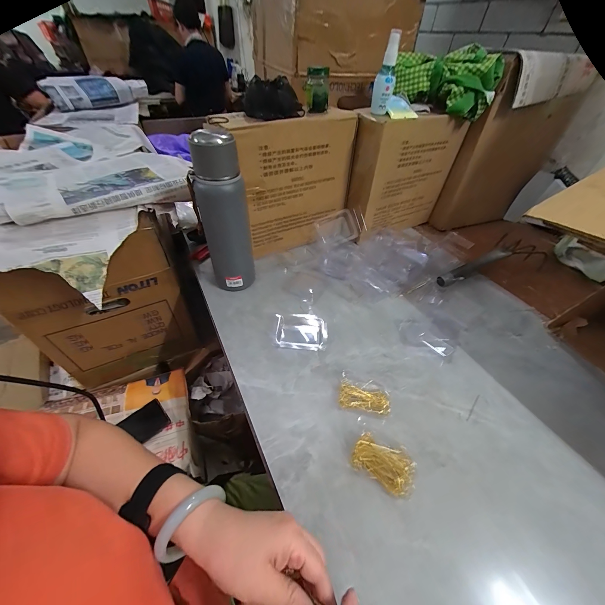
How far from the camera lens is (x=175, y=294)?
2.186 ft

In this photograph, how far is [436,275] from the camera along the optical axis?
1.944 ft

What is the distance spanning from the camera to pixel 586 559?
27.3 cm

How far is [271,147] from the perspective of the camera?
18.91 inches

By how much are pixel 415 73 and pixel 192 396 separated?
2.951 feet

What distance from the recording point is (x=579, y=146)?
0.72 metres

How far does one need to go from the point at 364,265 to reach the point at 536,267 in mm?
450

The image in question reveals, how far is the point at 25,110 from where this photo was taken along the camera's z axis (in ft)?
6.00

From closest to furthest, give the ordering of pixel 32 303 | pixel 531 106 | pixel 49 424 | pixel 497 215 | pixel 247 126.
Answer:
pixel 49 424
pixel 247 126
pixel 32 303
pixel 531 106
pixel 497 215

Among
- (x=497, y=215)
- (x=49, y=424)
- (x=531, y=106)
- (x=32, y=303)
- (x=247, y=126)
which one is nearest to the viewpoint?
(x=49, y=424)

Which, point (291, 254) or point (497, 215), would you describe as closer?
point (291, 254)

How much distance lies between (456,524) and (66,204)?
69.9cm

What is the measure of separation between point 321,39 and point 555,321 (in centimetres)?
78.8

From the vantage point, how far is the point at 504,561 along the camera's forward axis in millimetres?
269

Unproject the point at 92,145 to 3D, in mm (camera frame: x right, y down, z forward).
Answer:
(-591, -443, 737)

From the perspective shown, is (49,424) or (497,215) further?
(497,215)

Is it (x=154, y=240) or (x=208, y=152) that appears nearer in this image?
(x=208, y=152)

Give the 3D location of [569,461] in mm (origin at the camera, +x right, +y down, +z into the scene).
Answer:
(349, 208, 342)

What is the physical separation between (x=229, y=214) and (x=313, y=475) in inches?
16.49

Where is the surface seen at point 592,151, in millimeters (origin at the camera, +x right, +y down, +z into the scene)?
(779, -407, 701)

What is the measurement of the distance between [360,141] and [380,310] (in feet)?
1.19

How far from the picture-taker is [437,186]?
0.71 metres

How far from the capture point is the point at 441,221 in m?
0.77
